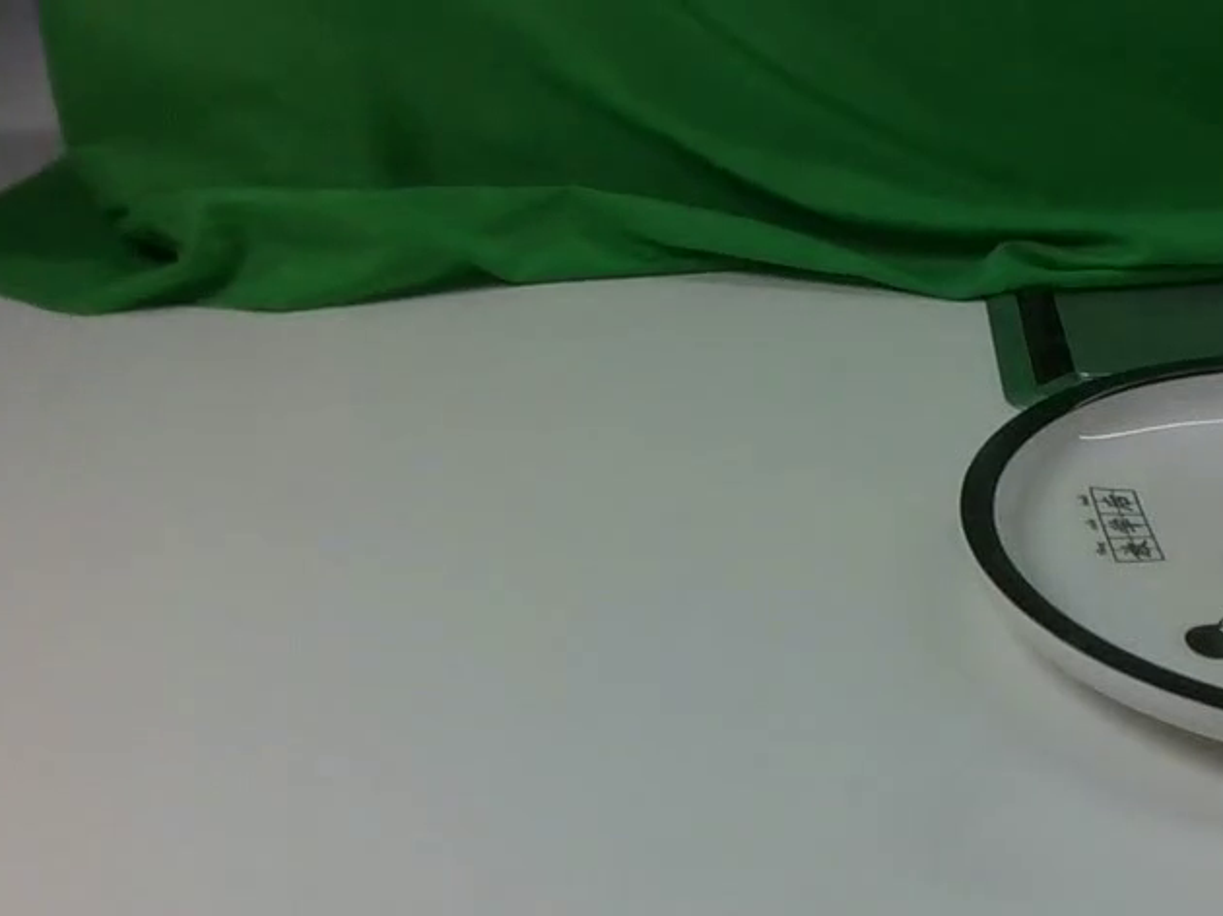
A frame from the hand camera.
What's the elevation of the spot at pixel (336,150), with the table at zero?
4.0 cm

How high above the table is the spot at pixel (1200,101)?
5.7 cm

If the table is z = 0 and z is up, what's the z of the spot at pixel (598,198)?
2.5 cm

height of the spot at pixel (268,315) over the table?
0.0 cm

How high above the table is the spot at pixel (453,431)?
0.0 cm

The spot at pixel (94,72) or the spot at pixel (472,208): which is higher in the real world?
the spot at pixel (94,72)

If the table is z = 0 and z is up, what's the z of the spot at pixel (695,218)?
2.0 cm

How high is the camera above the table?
22.8 cm

